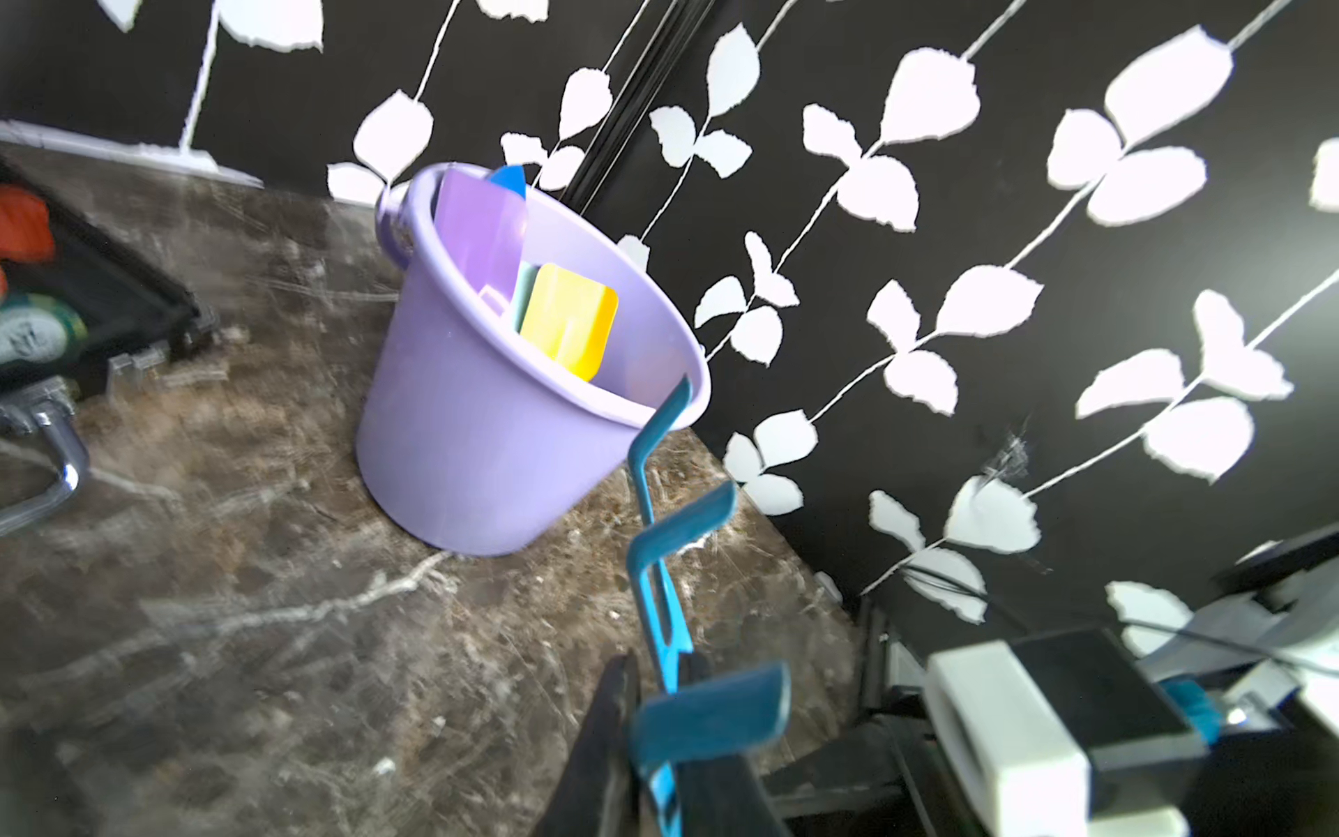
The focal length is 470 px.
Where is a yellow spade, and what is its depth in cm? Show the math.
Position in the image: (569, 312)
Edges: (528, 305), (607, 338)
Span in pixels = sqrt((607 - 528)**2 + (338 - 305)**2) = 86 px
True span ~ 6.7 cm
Distance from the camera = focal length * true span / span in pixels = 470 * 6.7 / 86 = 36.6 cm
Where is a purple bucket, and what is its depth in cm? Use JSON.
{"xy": [490, 437], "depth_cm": 24.8}
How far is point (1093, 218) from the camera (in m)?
0.50
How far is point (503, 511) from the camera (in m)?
0.29
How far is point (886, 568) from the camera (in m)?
0.67
